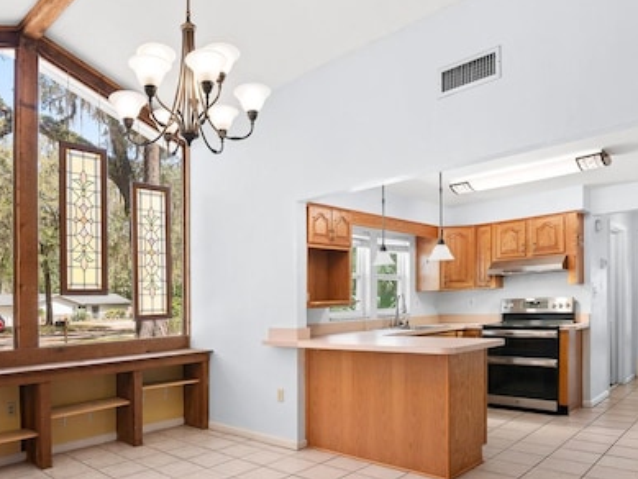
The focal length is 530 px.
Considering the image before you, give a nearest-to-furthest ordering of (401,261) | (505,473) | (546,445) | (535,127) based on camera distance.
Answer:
(535,127) → (505,473) → (546,445) → (401,261)

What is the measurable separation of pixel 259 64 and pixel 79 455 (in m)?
3.48

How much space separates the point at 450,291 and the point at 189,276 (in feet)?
12.1

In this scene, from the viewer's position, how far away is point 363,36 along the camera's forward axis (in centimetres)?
393

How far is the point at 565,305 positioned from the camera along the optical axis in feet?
21.1

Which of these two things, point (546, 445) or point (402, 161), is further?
point (546, 445)

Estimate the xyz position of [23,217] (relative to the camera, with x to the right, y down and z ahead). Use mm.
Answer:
(-2296, -176, 3889)

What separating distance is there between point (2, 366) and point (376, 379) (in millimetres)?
2817

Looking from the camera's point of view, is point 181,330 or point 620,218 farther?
point 620,218

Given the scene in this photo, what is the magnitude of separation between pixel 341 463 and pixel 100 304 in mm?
2404

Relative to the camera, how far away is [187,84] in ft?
9.20

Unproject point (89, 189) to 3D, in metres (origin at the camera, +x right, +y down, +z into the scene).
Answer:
(-1.98, -0.43, 4.38)

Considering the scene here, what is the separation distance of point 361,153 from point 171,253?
2.17 m

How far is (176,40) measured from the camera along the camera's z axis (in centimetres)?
406

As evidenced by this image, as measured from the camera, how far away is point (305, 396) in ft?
14.4

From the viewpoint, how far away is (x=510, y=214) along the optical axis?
682 cm

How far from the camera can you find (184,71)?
9.05 feet

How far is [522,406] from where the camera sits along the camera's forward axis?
5.92 metres

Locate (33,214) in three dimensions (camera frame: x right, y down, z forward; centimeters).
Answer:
(-225, -20, 395)

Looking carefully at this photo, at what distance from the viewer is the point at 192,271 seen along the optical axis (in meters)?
5.14

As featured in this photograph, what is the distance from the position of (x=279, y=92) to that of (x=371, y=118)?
1063mm

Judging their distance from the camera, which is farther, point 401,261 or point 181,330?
point 401,261

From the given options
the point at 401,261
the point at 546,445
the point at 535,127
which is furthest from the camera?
the point at 401,261
